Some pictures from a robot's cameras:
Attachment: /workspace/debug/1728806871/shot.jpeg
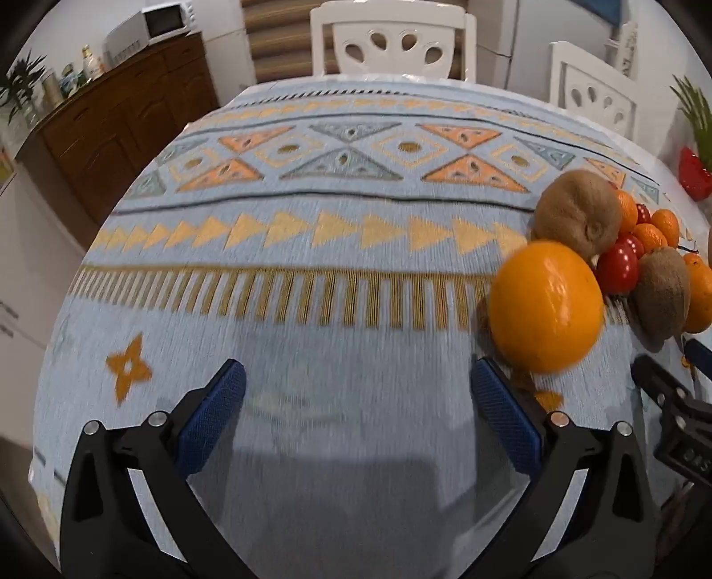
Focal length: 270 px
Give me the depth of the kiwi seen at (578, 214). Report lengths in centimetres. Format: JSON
{"result_cm": 10.7}
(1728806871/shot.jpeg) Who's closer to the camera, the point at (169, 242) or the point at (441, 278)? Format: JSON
{"result": "point at (441, 278)"}
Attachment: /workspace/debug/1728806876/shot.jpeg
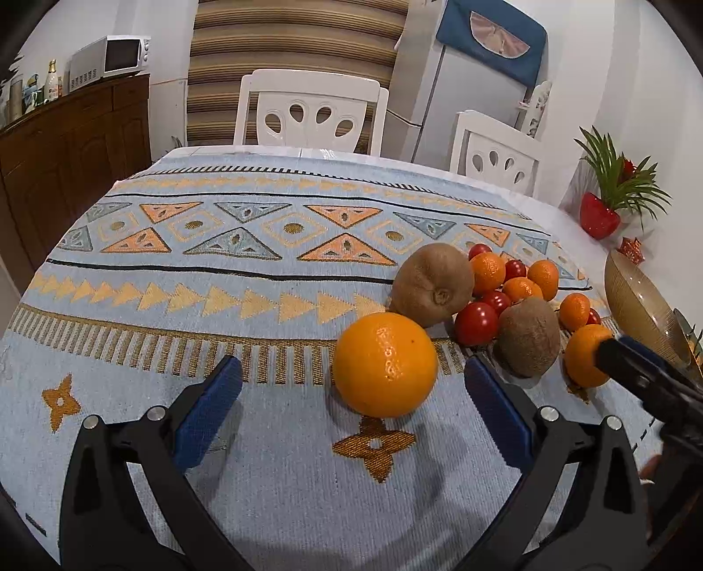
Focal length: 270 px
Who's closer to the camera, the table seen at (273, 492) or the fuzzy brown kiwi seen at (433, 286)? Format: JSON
{"result": "table"}
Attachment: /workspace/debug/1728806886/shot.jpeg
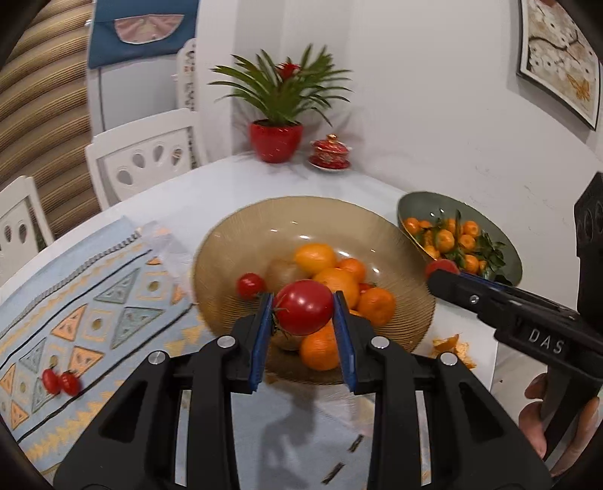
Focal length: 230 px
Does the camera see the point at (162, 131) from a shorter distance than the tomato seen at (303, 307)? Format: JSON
{"result": false}
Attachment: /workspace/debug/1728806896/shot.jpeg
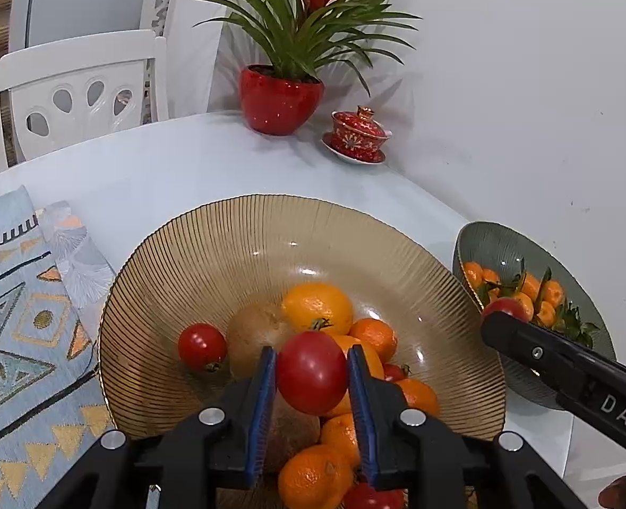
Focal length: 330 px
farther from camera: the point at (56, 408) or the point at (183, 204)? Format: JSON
{"result": "point at (183, 204)"}
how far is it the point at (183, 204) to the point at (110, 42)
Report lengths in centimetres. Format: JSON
{"result_cm": 40.5}
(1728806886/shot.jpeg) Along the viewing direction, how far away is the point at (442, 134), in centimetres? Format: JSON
{"result_cm": 45.2}
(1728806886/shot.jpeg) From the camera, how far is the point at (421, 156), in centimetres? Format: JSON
{"result_cm": 51.6}
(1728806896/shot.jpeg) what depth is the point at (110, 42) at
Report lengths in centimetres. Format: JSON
{"result_cm": 41.7}
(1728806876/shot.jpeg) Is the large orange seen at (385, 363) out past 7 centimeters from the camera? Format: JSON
{"result": true}
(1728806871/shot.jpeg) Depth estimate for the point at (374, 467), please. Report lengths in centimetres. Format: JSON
{"result_cm": 8.8}
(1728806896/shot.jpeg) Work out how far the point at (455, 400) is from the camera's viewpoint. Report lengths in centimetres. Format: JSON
{"result_cm": 21.3}
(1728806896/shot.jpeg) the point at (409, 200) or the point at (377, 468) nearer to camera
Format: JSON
{"result": "point at (377, 468)"}
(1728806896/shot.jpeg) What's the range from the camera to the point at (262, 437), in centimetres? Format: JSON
{"result_cm": 7.4}
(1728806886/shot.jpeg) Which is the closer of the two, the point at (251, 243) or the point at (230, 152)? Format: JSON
{"result": "point at (251, 243)"}
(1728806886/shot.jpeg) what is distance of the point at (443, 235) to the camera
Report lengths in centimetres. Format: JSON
{"result_cm": 31.4}
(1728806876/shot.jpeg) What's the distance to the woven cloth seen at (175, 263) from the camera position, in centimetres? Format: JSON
{"result_cm": 18.7}
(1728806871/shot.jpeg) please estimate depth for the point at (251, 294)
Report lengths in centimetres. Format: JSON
{"result_cm": 13.1}
